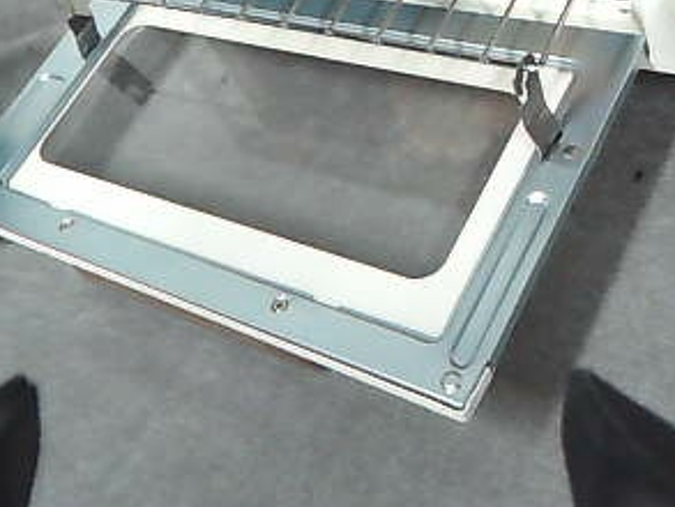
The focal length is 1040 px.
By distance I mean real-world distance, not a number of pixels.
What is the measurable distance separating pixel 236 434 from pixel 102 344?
0.087m

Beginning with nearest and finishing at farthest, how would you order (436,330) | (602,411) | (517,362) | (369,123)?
(602,411), (436,330), (517,362), (369,123)

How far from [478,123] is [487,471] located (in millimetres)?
156

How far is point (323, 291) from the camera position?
15.75 inches

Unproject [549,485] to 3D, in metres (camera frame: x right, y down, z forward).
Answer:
(0.071, 0.078, 0.364)

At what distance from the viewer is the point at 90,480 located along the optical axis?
16.98 inches

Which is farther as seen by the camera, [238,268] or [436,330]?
[238,268]

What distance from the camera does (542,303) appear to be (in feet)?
1.312

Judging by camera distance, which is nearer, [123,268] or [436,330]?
[436,330]

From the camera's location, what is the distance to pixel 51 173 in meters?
0.487

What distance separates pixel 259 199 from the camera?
1.571ft

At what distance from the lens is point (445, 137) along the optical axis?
1.502 feet

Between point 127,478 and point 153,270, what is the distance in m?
0.083

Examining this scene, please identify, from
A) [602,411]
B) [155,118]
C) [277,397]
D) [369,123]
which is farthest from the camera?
[155,118]

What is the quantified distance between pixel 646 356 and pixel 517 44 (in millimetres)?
134

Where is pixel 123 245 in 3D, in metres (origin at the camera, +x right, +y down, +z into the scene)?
(-0.093, -0.003, 0.447)

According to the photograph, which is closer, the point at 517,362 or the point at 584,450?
the point at 584,450

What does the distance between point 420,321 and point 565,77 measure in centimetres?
11.3

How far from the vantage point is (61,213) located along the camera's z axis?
470 millimetres

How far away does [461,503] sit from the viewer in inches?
14.65

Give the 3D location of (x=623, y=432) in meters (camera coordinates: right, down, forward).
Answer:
(0.028, 0.017, 0.106)

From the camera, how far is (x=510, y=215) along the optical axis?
0.379 meters

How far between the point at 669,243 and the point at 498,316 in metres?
0.082
